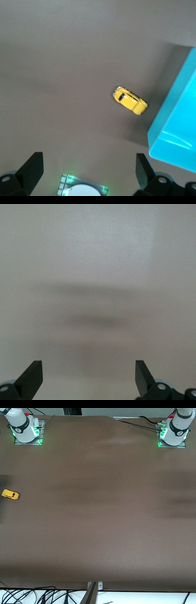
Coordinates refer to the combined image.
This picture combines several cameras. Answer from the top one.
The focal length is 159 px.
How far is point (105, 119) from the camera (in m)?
0.53
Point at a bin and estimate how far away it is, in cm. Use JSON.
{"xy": [165, 134], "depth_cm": 52.1}
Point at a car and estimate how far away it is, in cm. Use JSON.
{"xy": [130, 100], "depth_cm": 46.0}
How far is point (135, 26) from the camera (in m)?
0.42
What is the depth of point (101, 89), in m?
0.49
